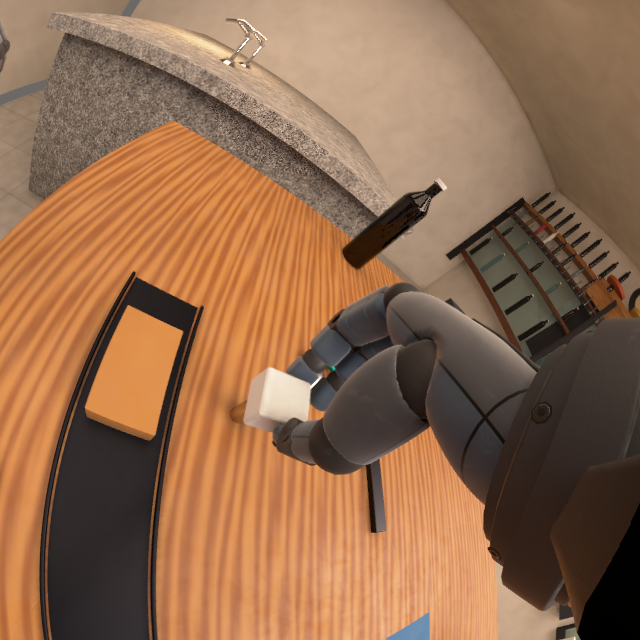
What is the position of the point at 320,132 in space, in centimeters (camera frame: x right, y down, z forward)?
(0.3, -95.0, 118.7)

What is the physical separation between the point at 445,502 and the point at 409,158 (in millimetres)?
3912

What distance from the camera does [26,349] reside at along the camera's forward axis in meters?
0.163

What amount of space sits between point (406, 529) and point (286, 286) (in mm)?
500

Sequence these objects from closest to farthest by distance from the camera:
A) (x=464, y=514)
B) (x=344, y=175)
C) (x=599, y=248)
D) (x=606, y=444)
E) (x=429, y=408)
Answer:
1. (x=606, y=444)
2. (x=429, y=408)
3. (x=464, y=514)
4. (x=344, y=175)
5. (x=599, y=248)

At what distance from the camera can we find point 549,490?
24 millimetres

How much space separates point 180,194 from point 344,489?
1.865 ft

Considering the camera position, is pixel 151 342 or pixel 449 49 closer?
pixel 151 342

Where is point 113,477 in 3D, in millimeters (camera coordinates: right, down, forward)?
(-190, 145, 177)

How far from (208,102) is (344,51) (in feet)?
8.752

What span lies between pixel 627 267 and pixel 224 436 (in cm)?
470.3

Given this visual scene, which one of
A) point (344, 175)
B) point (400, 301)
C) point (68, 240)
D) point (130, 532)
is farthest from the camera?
point (344, 175)

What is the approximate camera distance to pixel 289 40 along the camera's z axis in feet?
6.599

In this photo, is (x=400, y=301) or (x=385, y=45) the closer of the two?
(x=400, y=301)

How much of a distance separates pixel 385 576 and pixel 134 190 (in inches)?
29.30

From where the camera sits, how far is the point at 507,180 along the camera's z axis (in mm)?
3308

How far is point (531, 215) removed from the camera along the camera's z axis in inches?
138.61

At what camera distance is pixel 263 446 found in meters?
0.310

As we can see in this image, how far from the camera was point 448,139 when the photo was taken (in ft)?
9.696

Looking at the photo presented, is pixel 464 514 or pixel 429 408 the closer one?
pixel 429 408

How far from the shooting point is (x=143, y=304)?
293 mm

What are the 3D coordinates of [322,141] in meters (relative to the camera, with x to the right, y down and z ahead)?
(0.011, -0.786, 1.049)

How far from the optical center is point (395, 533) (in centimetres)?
35.6
